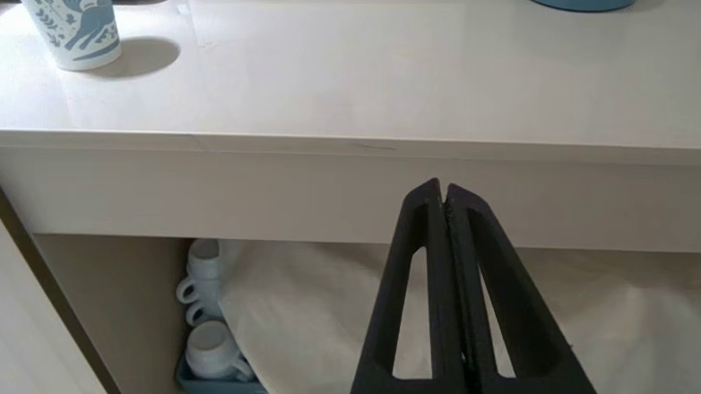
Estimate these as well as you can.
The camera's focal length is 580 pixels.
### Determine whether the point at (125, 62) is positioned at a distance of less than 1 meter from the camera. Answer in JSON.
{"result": true}

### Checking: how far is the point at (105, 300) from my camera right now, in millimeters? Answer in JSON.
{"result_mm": 608}

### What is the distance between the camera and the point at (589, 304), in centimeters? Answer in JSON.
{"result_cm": 63.6}

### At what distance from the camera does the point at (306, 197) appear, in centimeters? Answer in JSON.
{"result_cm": 43.0}

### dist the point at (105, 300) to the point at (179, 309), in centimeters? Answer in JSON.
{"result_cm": 19.3}

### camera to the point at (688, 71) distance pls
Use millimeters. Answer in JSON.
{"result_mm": 446}

